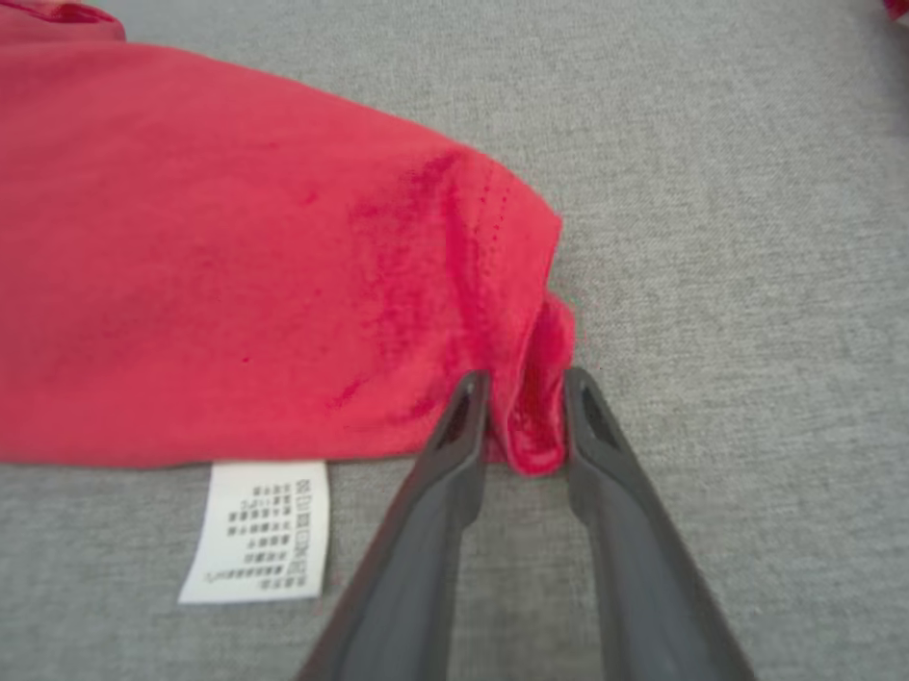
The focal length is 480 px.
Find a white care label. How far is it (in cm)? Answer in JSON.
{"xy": [262, 531], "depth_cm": 9.5}
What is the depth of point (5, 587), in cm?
9.3
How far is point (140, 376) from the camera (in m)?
0.101
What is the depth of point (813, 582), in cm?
8.5
